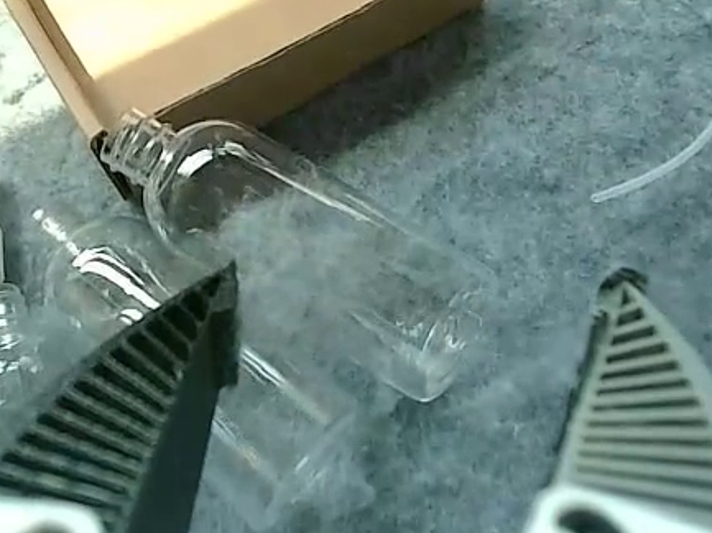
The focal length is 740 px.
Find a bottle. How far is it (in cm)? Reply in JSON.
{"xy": [336, 278], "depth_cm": 23.1}
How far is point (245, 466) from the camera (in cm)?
21.0
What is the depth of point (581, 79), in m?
0.254
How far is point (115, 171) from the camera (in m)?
0.229
